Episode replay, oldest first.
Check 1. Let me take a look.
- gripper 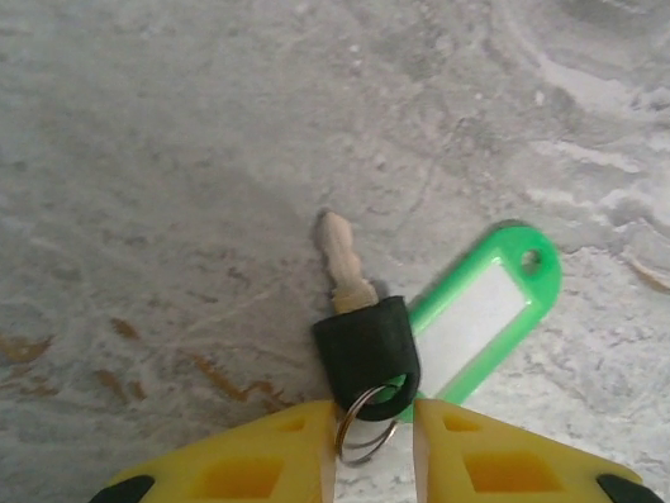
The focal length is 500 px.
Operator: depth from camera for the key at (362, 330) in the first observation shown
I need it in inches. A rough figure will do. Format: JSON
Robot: {"value_in": 4}
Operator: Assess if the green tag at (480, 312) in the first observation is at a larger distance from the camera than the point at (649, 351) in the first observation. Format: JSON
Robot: {"value": false}
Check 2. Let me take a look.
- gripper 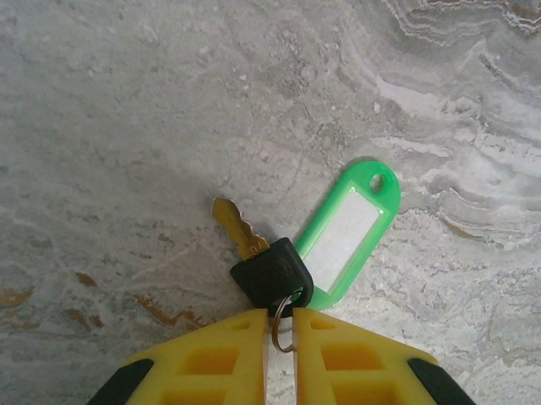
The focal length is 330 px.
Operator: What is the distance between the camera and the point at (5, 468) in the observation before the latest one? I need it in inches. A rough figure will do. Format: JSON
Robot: {"value_in": 3}
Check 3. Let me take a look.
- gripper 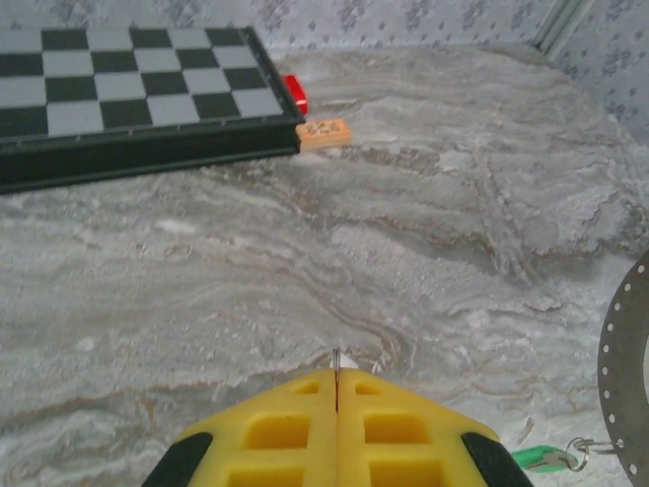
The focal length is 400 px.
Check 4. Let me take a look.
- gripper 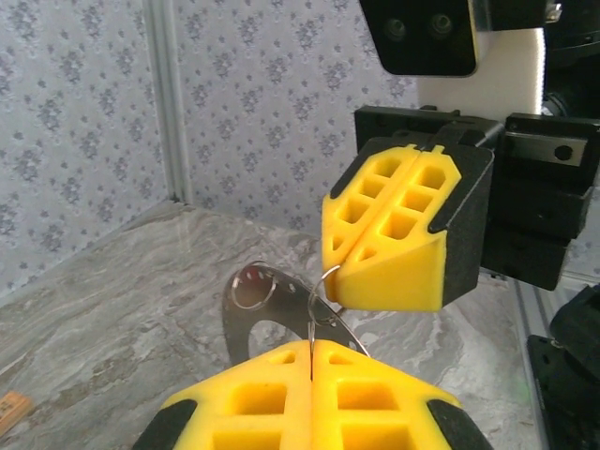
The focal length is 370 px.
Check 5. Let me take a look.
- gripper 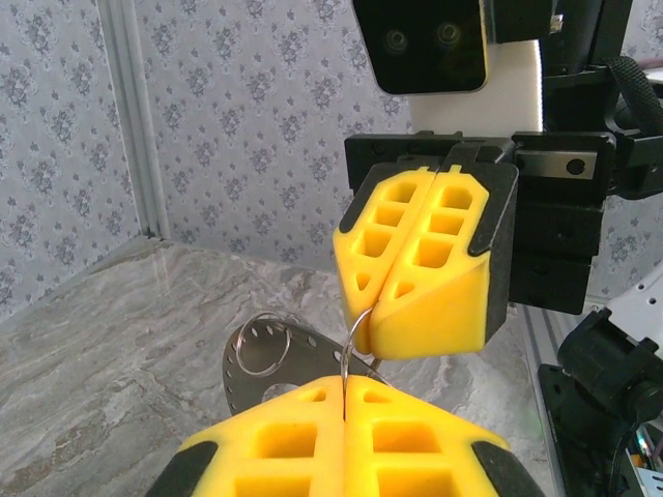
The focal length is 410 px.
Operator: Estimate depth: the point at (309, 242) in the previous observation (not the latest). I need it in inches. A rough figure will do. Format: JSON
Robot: {"value_in": 28}
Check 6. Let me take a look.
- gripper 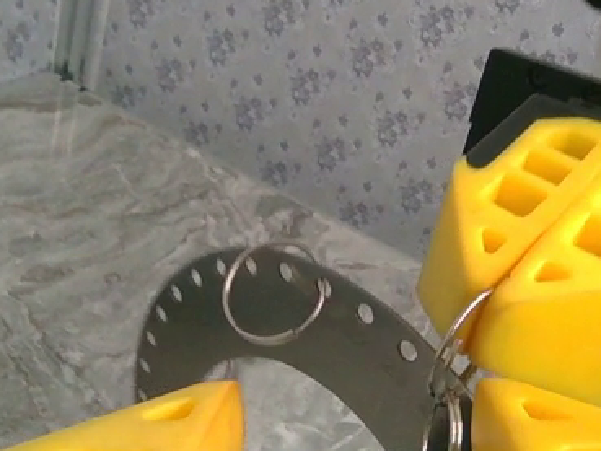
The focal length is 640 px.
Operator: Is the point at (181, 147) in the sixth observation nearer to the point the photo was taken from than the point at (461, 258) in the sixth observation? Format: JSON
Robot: {"value": false}
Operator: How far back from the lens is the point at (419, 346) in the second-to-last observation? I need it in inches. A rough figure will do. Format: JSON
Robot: {"value_in": 5}
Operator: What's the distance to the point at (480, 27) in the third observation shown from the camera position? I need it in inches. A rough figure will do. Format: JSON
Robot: {"value_in": 27}
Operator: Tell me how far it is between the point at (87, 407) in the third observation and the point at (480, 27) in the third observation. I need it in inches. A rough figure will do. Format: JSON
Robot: {"value_in": 30}
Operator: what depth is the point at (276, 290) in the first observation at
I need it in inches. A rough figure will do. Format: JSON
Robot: {"value_in": 3}
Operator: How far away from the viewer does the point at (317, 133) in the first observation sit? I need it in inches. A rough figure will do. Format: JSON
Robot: {"value_in": 3}
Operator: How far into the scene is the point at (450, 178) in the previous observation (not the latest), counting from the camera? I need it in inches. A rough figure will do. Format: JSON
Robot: {"value_in": 5}
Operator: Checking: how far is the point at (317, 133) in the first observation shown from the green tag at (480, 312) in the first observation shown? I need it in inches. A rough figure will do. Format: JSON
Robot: {"value_in": 2}
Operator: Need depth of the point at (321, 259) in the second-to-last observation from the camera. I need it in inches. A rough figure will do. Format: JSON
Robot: {"value_in": 32}
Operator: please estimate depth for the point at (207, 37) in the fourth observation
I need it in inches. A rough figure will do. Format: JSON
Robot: {"value_in": 28}
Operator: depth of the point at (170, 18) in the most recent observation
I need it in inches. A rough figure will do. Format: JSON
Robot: {"value_in": 31}
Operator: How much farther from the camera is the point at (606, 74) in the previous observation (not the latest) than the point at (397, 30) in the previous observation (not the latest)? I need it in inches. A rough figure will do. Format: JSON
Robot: {"value_in": 3}
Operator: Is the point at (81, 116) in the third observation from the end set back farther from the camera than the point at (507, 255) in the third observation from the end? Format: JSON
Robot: {"value": true}
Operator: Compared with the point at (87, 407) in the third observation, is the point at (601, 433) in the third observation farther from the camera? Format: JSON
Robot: {"value": true}
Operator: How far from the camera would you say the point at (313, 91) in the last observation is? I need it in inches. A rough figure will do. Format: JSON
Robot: {"value_in": 30}
